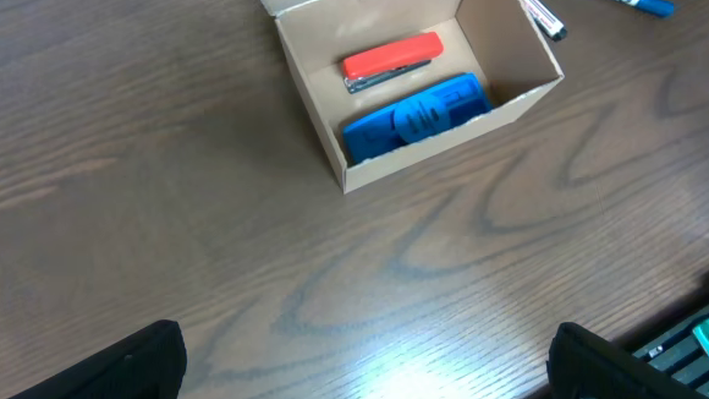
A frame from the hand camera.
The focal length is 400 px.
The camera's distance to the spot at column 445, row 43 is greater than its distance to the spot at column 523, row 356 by 5.5 centimetres.
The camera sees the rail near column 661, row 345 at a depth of 35.0 centimetres.
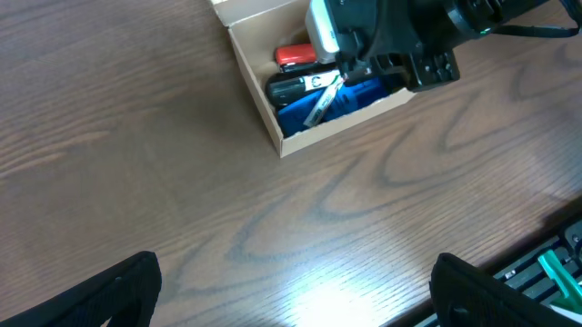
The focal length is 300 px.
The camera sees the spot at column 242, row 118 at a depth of 39.5 centimetres.
